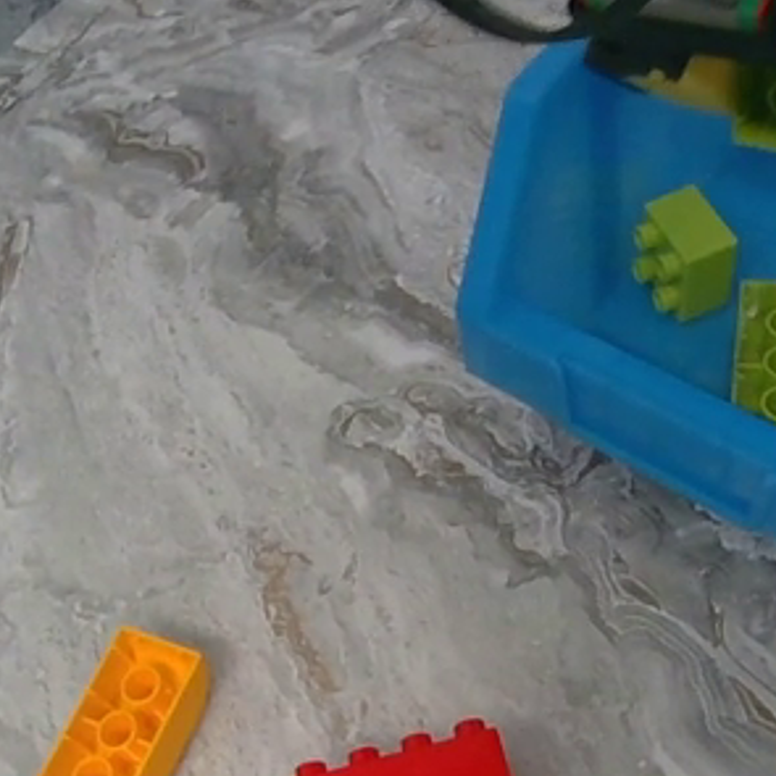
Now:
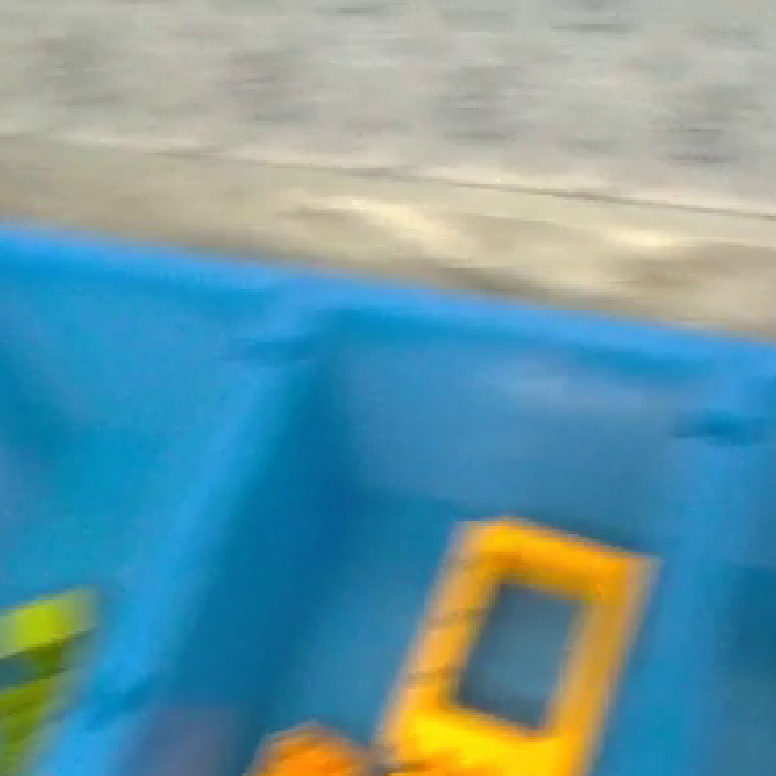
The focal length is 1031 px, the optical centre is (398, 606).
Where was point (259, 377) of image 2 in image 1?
out of view
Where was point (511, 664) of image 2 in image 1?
out of view
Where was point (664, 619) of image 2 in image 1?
out of view
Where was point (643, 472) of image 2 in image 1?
out of view
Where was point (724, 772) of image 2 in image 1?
out of view
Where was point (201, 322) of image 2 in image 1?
out of view
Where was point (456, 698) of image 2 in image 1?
out of view
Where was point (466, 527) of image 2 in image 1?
out of view
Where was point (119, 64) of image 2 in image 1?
out of view
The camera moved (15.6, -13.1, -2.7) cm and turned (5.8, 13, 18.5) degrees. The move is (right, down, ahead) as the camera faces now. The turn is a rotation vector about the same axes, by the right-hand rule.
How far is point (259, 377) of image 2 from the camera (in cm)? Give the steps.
Match in image 1: out of view, so can't triangulate
Depth by eye: about 34.7 cm
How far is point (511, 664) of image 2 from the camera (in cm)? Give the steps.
Match in image 1: out of view, so can't triangulate
Depth by eye: about 40.2 cm
